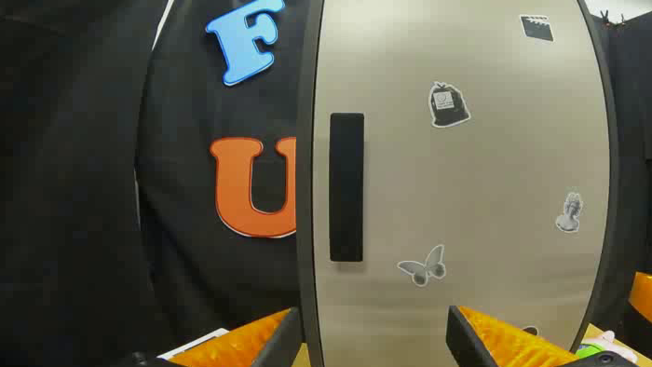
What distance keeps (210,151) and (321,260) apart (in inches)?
24.98

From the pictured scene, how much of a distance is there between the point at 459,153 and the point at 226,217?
26.35 inches

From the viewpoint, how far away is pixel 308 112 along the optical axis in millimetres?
287

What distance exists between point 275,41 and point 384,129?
692mm

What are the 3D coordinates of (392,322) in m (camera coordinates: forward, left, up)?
(0.279, -0.064, -0.169)

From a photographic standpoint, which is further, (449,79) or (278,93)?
(278,93)

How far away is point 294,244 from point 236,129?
383mm

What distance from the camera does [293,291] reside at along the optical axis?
0.749 metres

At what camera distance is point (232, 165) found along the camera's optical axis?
78.6 centimetres

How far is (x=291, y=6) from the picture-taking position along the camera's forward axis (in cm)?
78.0

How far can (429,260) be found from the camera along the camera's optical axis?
27.1 centimetres

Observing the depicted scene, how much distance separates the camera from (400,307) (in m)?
0.277

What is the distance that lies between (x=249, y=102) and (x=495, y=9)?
2.214 ft

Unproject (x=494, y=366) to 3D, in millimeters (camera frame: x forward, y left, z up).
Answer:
(77, -57, -78)

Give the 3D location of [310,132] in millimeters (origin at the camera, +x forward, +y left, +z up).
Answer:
(286, 16, 56)

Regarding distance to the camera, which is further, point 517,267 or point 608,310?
point 608,310

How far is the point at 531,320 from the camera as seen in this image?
258mm

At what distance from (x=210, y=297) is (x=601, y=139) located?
98.1 centimetres

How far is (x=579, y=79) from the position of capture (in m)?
0.238

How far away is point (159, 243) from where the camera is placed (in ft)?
2.627
